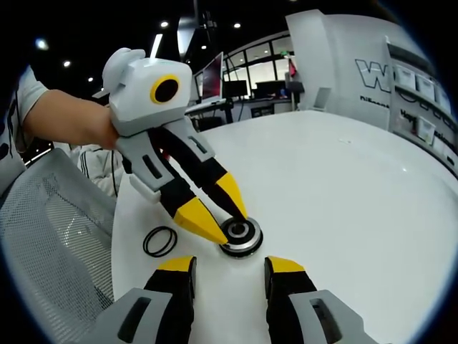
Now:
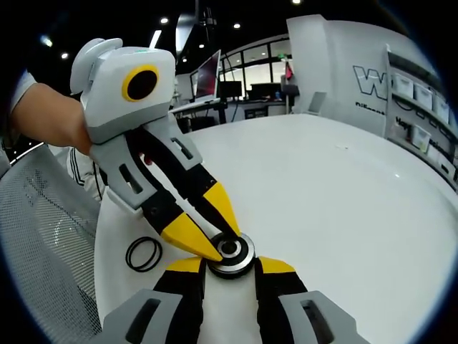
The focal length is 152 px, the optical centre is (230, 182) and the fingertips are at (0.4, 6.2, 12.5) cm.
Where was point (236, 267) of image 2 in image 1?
[244, 246]
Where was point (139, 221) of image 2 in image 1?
[155, 206]
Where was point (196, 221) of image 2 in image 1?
[207, 206]
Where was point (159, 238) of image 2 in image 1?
[174, 225]
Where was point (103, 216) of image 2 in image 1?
[119, 209]
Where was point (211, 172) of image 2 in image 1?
[222, 164]
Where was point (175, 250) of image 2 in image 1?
[188, 235]
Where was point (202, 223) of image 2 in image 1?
[213, 208]
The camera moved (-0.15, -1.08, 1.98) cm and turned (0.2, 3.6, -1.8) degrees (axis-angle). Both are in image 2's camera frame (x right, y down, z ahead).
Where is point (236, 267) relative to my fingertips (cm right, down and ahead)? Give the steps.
In image 1: (244, 246)
Lens distortion: too large to triangulate
Estimated depth ≈ 10.2 cm
Right of the camera ≈ 0.4 cm
Down from the camera ≈ 6.4 cm
Offset = (right, down, depth) - fingertips = (0.4, 6.4, 10.2) - (0.4, 6.2, 12.5) = (0.0, 0.2, -2.3) cm
Between the fingers? yes
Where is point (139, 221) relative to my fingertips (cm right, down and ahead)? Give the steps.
In image 1: (155, 206)
Lens distortion: too large to triangulate
Estimated depth ≈ 17.6 cm
Right of the camera ≈ -12.5 cm
Down from the camera ≈ 5.2 cm
Offset = (right, down, depth) - fingertips = (-12.5, 5.2, 17.6) - (0.4, 6.2, 12.5) = (-12.9, -1.0, 5.1) cm
Between the fingers? no
